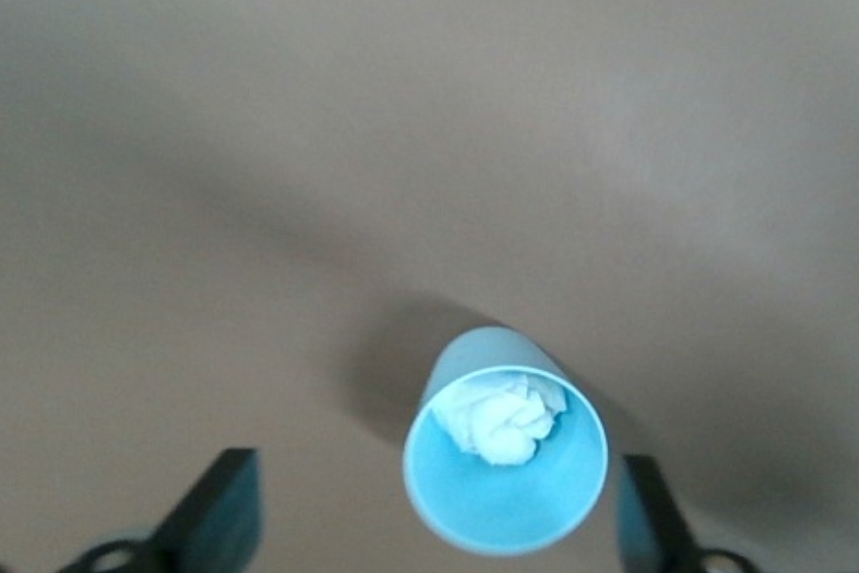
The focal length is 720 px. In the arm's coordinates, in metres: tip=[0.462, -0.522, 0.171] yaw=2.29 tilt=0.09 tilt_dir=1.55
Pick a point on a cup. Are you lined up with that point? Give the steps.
Cup: pixel (492, 511)
Going straight down, the gripper lands at: (436, 310)
Error right in the image ≈ 0.020 m
Error up in the image ≈ -0.074 m
Image right, in the arm's axes = (cos(yaw), sin(yaw)) = (cos(2.29), sin(2.29)) = (-0.659, 0.752)
Image up, in the arm's axes = (-sin(yaw), cos(yaw)) = (-0.752, -0.659)
Move = error right × image right + error up × image up = 0.020 × (-0.659, 0.752) + (-0.074) × (-0.752, -0.659) = (0.042, 0.064) m
Goal = tip + move = (0.462, -0.522) + (0.042, 0.064) = (0.504, -0.458) m
Distance to move = √(0.042² + 0.064²) = 0.077 m
Lined up (within 0.02 m)? 0.077 ≥ 0.02, so no
